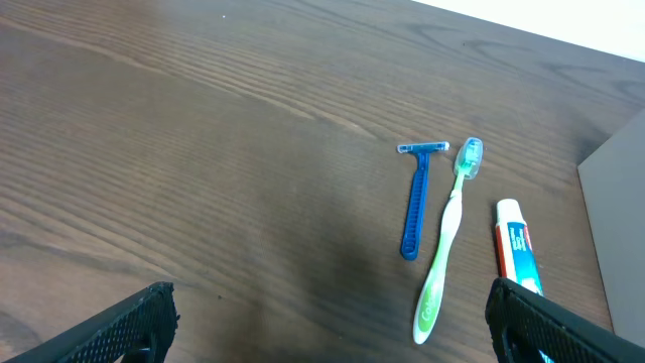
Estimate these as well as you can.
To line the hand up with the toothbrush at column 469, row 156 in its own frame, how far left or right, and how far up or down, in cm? You'd move 12.7 centimeters to the right and 3.3 centimeters down.
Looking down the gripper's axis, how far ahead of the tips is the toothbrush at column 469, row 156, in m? The toothbrush at column 469, row 156 is 0.195 meters ahead.
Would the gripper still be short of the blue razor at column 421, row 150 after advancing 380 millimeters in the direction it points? Nope.
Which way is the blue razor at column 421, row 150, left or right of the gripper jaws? Right, I think.
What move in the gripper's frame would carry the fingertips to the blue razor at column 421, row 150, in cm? In the gripper's own frame, the offset from the fingertips to the blue razor at column 421, row 150 is 8.8 centimeters to the right, 3.3 centimeters down and 20.8 centimeters forward.
